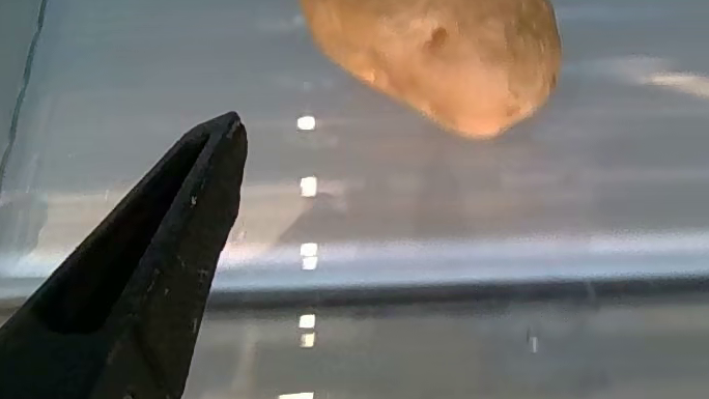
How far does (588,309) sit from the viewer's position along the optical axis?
0.256 metres

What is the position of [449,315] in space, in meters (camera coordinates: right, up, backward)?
(0.038, -0.045, -0.264)

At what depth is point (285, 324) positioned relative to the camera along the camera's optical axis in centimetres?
27.4

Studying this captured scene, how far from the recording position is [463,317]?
0.863 ft

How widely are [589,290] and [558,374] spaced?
0.114 ft

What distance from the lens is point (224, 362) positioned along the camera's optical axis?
0.918 feet

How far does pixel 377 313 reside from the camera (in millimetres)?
268

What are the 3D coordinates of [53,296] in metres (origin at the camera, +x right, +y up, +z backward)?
(-0.035, -0.011, -0.085)

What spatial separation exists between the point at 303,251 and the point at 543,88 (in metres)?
0.112

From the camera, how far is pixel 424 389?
264 millimetres

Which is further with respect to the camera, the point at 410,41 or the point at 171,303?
the point at 410,41

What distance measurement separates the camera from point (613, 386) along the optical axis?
252mm

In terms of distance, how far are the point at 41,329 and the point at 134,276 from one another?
0.037ft

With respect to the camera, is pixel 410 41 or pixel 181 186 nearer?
pixel 181 186

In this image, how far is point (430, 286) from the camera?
0.862ft
